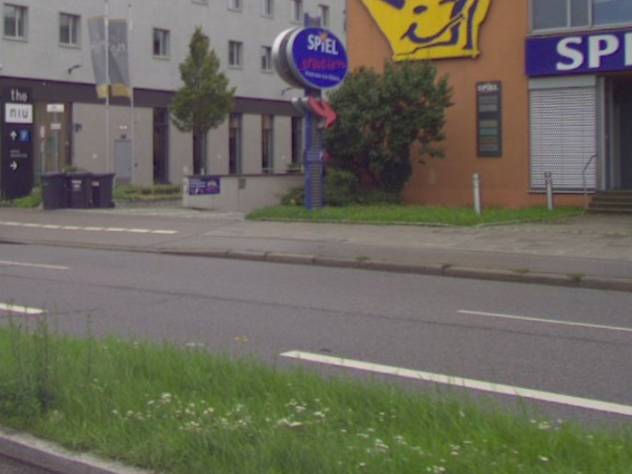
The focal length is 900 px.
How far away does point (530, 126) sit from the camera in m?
26.8

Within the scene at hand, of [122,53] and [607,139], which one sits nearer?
[607,139]

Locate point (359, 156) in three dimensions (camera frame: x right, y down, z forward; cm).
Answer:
(122, -231, 2751)

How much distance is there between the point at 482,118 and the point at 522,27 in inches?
104

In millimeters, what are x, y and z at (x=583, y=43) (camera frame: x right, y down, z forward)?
(6864, -5038, 25702)

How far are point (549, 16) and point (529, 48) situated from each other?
111 cm

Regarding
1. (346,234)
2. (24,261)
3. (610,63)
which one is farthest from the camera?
(610,63)

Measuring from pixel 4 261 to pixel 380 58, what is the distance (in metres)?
17.1

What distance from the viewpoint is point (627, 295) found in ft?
39.7

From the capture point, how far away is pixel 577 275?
1302cm

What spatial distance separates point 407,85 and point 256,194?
25.8ft

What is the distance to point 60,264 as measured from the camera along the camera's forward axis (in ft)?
46.4

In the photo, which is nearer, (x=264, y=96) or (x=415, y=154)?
(x=415, y=154)

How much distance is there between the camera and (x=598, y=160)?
26.0 meters

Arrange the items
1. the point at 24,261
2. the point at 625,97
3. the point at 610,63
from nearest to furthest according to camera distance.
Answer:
1. the point at 24,261
2. the point at 610,63
3. the point at 625,97

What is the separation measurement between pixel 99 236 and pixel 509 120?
13015 mm

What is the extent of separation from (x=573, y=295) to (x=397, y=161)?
46.5 feet

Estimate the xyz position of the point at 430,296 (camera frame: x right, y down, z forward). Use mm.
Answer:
(1255, 648, 11169)

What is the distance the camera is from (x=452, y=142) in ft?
91.5

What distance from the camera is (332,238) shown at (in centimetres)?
1758

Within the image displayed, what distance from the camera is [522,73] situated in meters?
26.7

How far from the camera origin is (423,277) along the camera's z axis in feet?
43.7

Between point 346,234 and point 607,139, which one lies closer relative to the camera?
point 346,234
